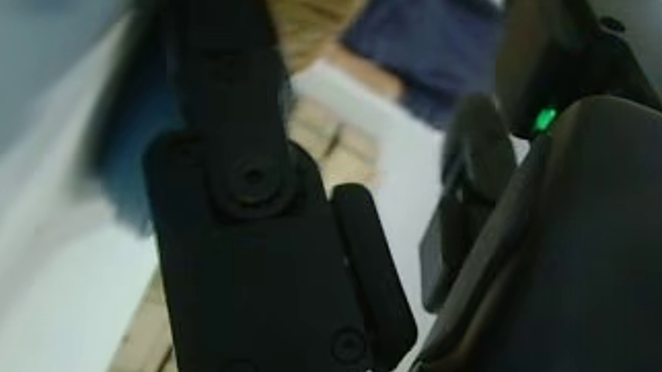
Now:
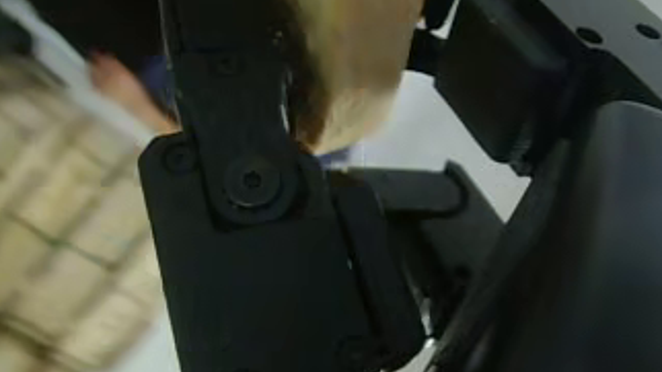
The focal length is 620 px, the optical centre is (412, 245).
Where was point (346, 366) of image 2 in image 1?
on the gripper
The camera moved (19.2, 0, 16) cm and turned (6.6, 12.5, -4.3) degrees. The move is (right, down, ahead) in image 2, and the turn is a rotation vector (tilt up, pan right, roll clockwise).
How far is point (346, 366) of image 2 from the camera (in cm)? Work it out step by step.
Same point in image 1: it moves with the camera, so can't triangulate
Depth ~ 7.6 cm
